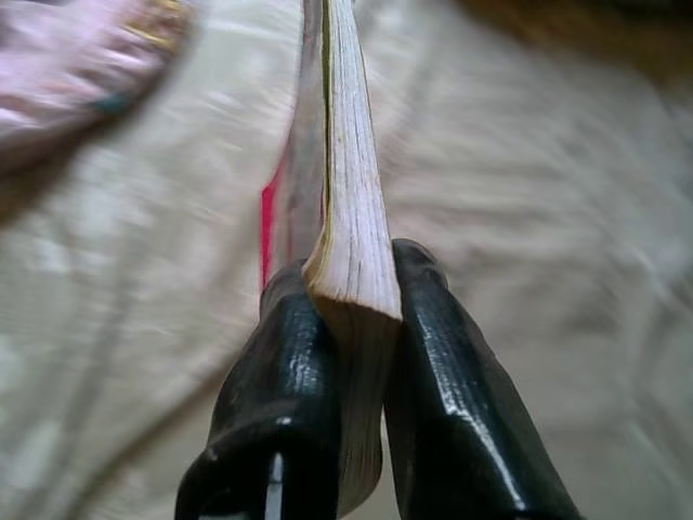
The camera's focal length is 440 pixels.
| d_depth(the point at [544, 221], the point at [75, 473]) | 4.8 inches |
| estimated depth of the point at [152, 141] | 16.5 inches |
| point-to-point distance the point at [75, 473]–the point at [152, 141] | 11.3 inches |
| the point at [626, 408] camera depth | 13.2 inches |
